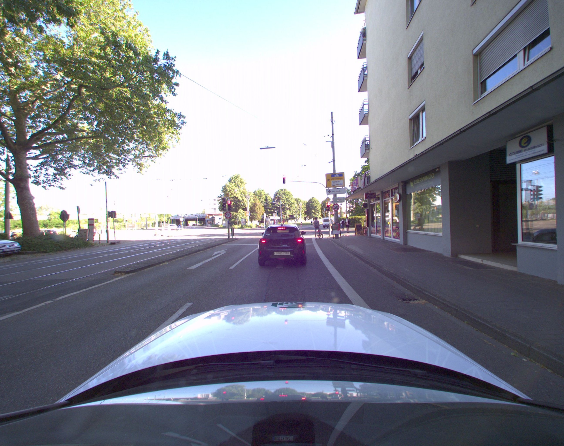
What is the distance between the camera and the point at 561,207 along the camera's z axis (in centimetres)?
394

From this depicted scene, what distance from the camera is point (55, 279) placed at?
5864 millimetres

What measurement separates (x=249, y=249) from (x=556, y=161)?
1077 centimetres

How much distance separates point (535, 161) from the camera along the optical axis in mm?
4883

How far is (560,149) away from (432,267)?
3.38m

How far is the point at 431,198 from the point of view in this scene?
924cm

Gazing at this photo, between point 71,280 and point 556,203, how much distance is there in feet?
36.7

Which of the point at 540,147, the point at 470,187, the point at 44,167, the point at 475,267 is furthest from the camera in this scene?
the point at 44,167

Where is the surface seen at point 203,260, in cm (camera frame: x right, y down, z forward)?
(-335, 154, 858)

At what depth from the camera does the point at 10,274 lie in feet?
22.0

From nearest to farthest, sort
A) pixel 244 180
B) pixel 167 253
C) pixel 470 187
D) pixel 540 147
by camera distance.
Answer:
pixel 540 147
pixel 470 187
pixel 167 253
pixel 244 180

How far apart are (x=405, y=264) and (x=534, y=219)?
2.83 meters

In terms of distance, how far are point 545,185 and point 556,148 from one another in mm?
780

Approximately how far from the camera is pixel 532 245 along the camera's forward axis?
4569 millimetres

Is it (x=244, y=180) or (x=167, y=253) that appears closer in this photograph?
(x=167, y=253)

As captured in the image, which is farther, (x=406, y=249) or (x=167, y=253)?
(x=167, y=253)

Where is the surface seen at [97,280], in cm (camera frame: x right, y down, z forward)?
(-502, 154, 563)

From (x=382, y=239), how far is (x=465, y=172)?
7.02 meters

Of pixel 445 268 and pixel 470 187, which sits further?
pixel 470 187

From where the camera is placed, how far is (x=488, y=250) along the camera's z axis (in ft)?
22.7

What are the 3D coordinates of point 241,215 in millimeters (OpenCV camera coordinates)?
(-13010, -1925, 62400)

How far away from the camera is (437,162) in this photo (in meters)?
7.22

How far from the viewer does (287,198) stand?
76383 millimetres
